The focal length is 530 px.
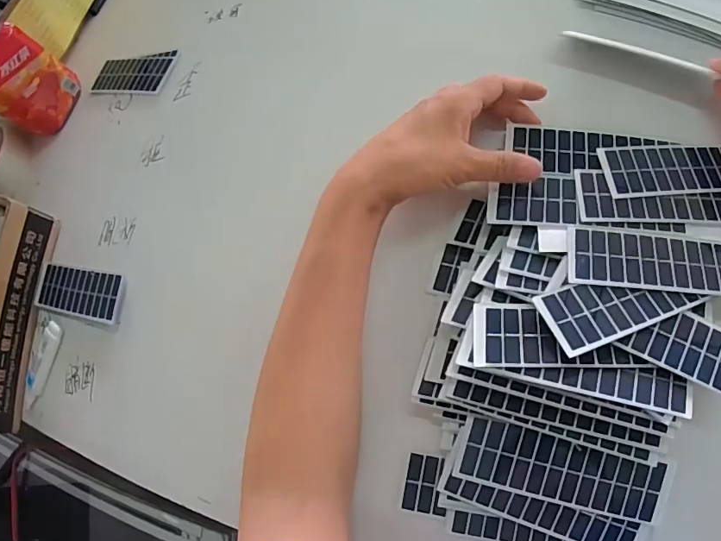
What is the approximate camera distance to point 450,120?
1.061 ft

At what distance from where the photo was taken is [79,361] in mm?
449

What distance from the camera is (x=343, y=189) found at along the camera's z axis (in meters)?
0.31

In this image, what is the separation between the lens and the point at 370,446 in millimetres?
351

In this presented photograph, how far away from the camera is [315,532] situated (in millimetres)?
286

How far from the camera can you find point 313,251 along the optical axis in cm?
31.6

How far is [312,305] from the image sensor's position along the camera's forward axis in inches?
12.33

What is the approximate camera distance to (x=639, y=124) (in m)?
0.35
